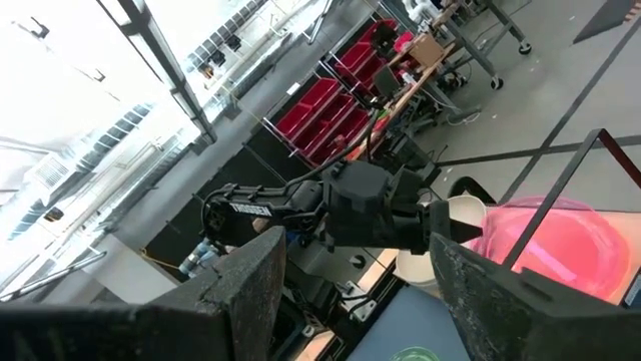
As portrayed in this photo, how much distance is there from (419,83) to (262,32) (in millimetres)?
2252

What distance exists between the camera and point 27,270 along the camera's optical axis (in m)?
3.511

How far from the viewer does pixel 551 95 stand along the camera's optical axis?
2401 mm

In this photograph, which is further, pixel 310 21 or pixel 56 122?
pixel 310 21

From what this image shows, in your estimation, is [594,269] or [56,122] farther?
[56,122]

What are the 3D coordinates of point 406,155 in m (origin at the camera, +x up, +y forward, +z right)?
(0.239, 2.931, 0.767)

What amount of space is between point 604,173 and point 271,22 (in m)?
3.924

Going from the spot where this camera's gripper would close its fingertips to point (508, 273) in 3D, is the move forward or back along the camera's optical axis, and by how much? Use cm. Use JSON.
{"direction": "back", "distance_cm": 3.8}

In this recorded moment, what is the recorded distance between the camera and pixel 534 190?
6.061ft

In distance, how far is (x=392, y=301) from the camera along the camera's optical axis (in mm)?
694

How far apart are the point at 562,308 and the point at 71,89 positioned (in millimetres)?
3672

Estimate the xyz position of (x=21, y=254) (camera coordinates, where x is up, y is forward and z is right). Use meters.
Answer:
(-0.760, 3.403, -3.180)

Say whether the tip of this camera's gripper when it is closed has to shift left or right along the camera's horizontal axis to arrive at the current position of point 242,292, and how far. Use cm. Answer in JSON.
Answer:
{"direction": "left", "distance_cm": 2.7}

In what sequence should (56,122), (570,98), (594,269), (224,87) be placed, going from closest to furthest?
(594,269) → (570,98) → (56,122) → (224,87)

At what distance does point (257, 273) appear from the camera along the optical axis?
75mm

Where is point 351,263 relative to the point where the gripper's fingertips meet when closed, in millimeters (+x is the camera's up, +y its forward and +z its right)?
(-672, 2664, 244)

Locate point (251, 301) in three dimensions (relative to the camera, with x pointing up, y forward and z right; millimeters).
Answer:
(-26, 72, -15)

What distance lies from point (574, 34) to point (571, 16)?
0.465 m

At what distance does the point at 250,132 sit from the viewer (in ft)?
15.075

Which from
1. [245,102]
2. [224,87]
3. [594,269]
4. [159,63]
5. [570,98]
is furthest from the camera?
[245,102]

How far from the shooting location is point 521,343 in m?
0.063

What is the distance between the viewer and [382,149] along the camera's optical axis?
3.084 m

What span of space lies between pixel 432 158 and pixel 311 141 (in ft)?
5.639

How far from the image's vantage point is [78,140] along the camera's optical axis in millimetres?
3274

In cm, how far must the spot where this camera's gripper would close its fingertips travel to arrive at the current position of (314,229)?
33.6

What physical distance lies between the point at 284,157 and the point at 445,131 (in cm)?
208.9
